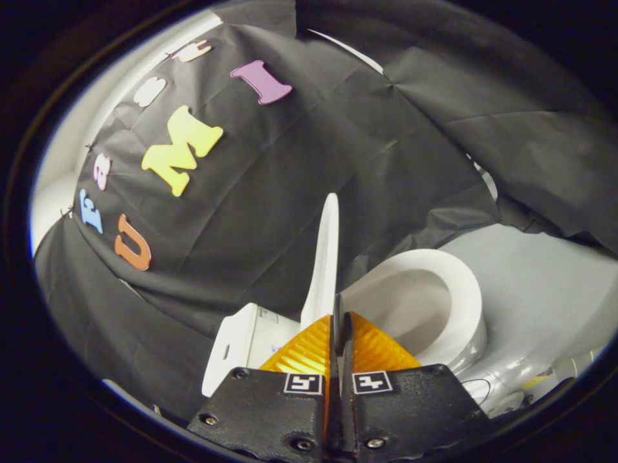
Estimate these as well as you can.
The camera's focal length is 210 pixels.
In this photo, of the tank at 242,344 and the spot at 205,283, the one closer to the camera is the tank at 242,344.
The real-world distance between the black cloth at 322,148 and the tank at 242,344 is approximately 84.4 cm.
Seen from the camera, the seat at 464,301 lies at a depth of 26.5 cm.
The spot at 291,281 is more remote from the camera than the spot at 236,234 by 14.6 cm.
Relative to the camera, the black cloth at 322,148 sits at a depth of 81.5 cm.
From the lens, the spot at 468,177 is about 73.4 cm away.
